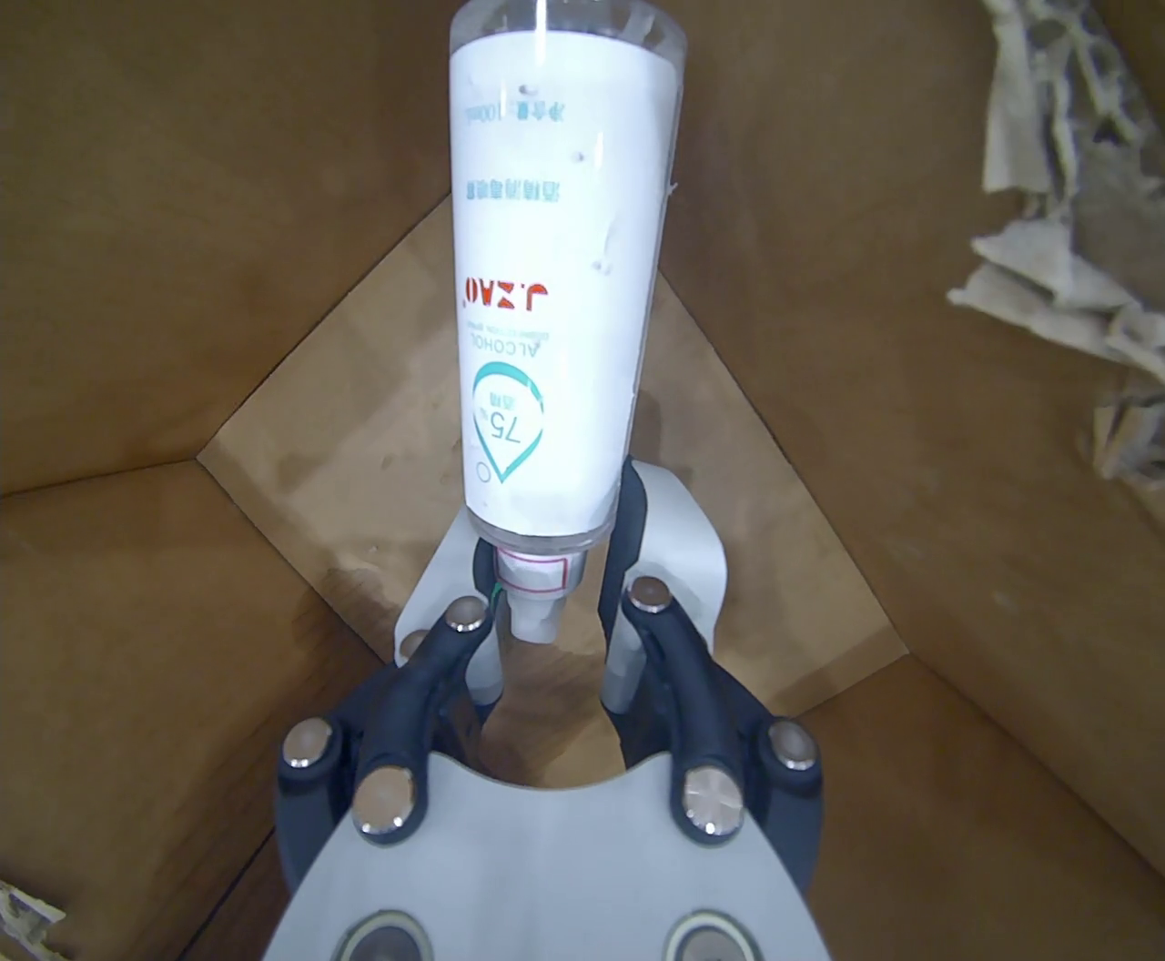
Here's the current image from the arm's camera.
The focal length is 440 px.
the white label at (x=560, y=125) len ... 3 inches.
